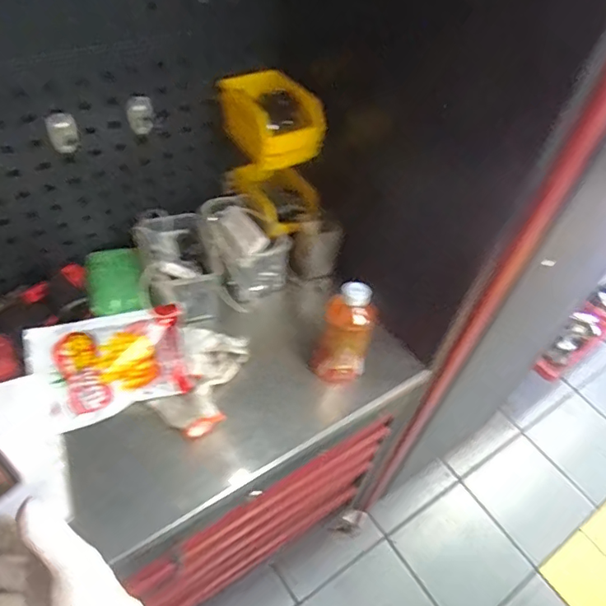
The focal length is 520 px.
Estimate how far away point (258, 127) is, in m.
0.774
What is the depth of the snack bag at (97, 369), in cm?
76.8
